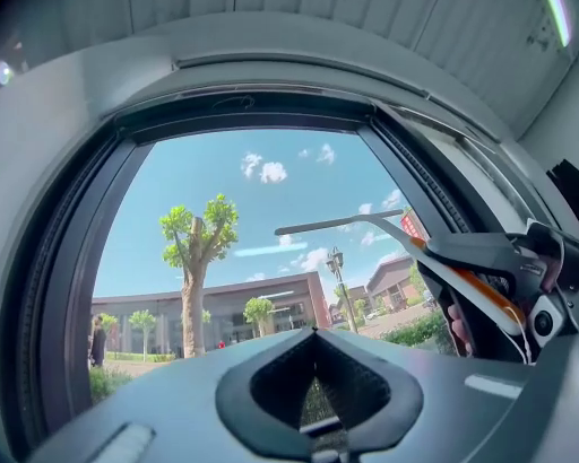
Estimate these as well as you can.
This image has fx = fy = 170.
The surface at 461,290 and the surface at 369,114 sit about 22.5 inches from each other.
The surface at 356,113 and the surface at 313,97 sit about 5.5 inches from each other.
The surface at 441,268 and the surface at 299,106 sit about 19.8 inches from each other.
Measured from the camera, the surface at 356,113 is 17.7 inches away.
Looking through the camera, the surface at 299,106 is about 16.6 inches away.
